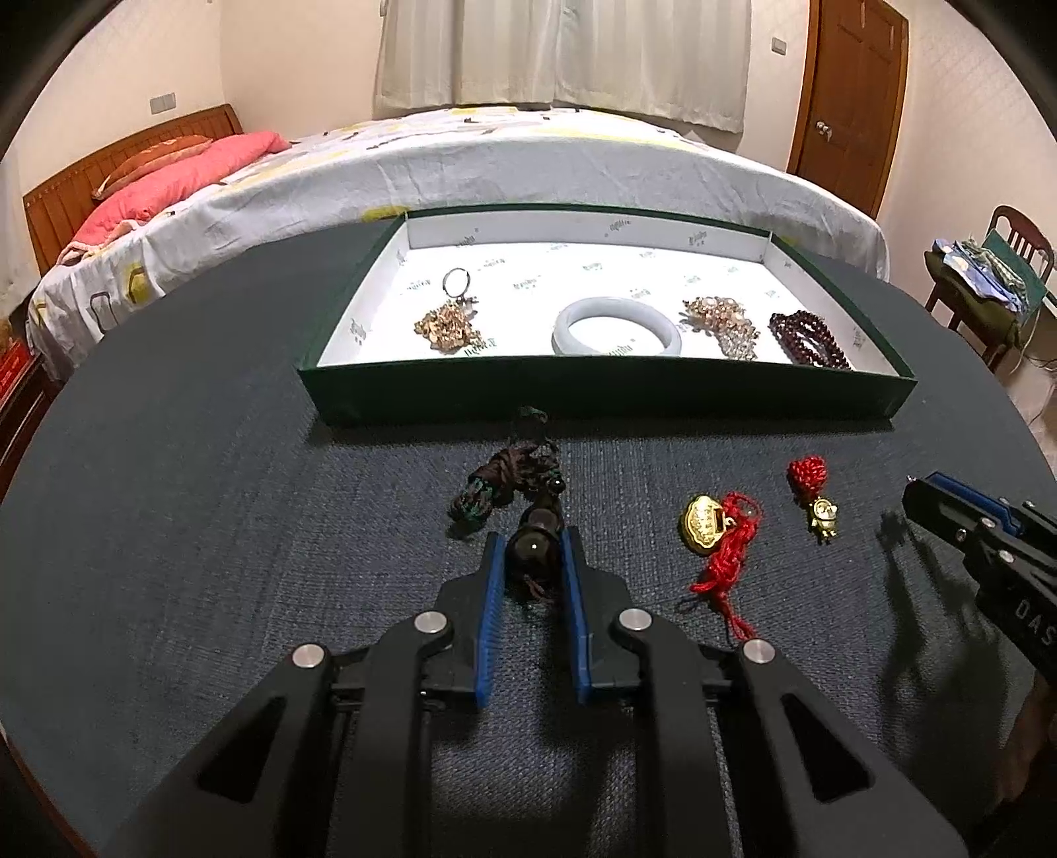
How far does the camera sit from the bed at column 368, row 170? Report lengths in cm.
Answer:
About 42.0 cm.
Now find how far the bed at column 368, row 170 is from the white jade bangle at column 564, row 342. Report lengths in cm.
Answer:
About 45.6 cm.
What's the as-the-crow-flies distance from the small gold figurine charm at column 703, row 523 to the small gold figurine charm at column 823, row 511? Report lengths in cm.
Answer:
About 6.2 cm.
